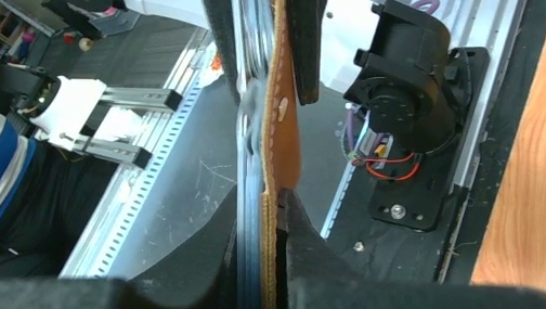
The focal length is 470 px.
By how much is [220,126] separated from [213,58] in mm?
155

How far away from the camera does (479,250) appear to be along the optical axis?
0.40 metres

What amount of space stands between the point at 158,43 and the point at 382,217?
2683 millimetres

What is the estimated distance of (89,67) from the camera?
3426 mm

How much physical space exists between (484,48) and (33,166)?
36.28 inches

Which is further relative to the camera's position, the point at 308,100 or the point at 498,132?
the point at 498,132

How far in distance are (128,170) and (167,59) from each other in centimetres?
205.2

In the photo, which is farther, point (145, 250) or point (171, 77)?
point (171, 77)

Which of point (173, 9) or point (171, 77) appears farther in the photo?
point (171, 77)

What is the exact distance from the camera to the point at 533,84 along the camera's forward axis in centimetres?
42.0

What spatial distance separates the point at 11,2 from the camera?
147.92 inches

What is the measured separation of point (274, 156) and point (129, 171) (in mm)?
721

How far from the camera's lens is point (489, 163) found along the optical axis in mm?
427

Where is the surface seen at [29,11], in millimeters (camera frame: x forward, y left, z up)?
(3818, 1998, 1178)

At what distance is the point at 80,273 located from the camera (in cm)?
73.2

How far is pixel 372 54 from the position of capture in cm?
34.6

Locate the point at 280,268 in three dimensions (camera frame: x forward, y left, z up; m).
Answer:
(0.083, -0.001, -0.020)

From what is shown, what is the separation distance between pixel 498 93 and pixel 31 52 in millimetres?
4429

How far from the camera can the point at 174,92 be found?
783mm

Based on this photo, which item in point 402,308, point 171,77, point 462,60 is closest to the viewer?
point 402,308

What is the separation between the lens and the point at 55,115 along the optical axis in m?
0.92

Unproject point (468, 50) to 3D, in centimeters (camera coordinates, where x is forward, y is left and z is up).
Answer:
(47.3, -20.3, 10.8)

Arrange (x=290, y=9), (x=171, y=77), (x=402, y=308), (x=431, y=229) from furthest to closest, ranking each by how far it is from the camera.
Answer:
(x=171, y=77) → (x=431, y=229) → (x=290, y=9) → (x=402, y=308)
